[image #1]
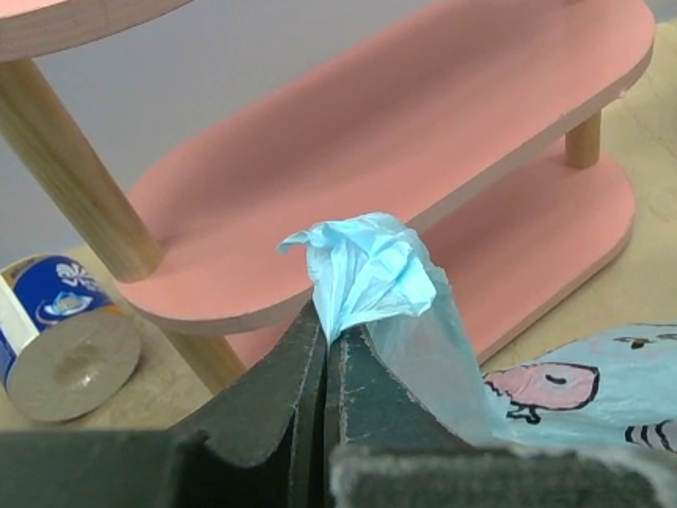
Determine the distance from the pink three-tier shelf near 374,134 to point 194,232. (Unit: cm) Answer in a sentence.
The distance is about 12.3 cm.
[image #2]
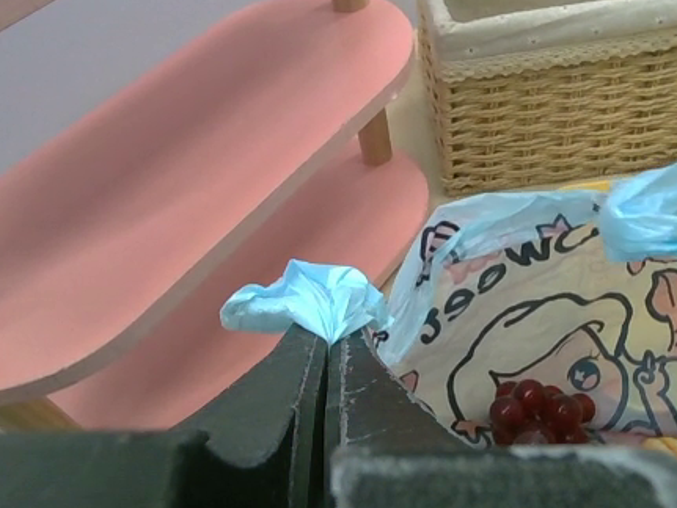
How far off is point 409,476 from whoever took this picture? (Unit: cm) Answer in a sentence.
It's 3.4 cm away.
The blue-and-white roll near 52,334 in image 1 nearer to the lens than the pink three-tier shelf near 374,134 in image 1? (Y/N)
N.
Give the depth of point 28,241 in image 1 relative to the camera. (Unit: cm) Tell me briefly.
Approximately 69.4 cm.
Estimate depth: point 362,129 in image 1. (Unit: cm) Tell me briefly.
Depth: 38.2 cm.
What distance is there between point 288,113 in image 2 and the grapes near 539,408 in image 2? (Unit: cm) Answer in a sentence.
The distance is about 23.9 cm.
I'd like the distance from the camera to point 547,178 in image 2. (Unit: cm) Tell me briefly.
Approximately 56.6 cm.
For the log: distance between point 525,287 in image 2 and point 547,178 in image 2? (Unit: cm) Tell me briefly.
Straight line: 25.8 cm.
